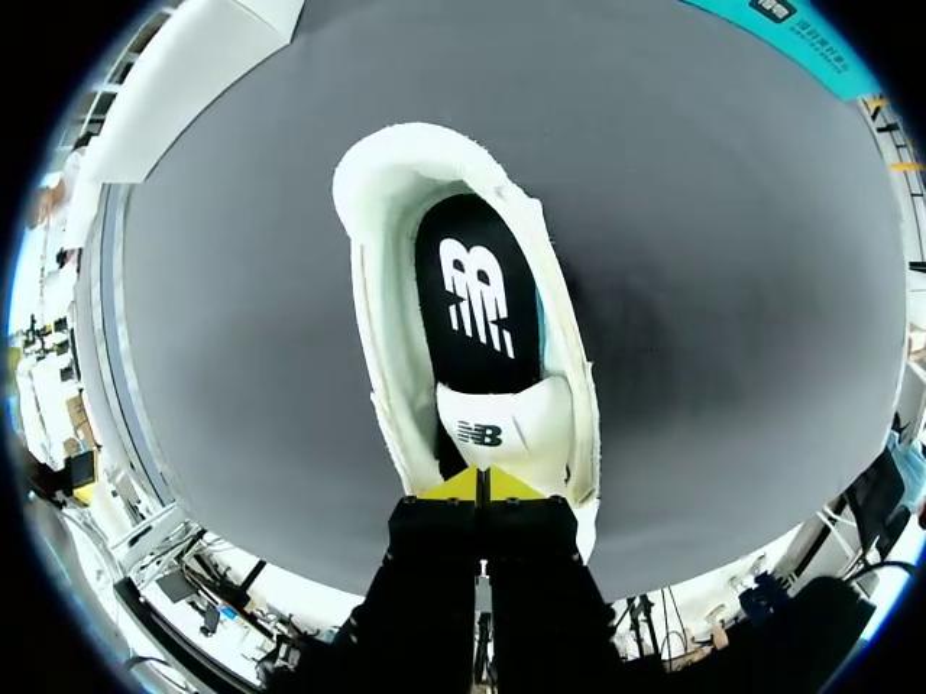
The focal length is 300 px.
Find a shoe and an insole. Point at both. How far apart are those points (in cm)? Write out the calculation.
Shoe: at (481, 369), depth ≈ 15.1 cm
Insole: at (478, 292), depth ≈ 13.5 cm
Offset in the image plane ≈ 3.5 cm
Depth offset = 15.1 - 13.5 = 1.6 cm
Total distance = √(offset in the image plane² + depth offset²) = √(3.5² + 1.6²) = 3.8 cm
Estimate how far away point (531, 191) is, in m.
0.164
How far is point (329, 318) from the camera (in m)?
0.196
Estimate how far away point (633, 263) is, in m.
0.169
